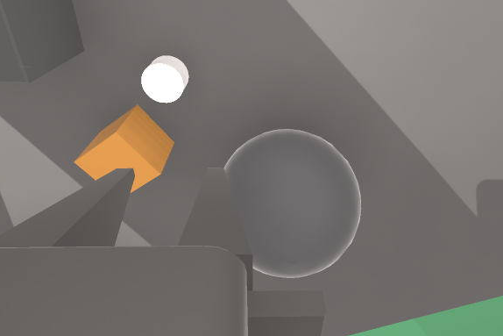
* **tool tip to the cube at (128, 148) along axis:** 24 millimeters
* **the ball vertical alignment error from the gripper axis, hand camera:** 8 millimeters down
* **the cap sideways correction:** 9 millimeters left
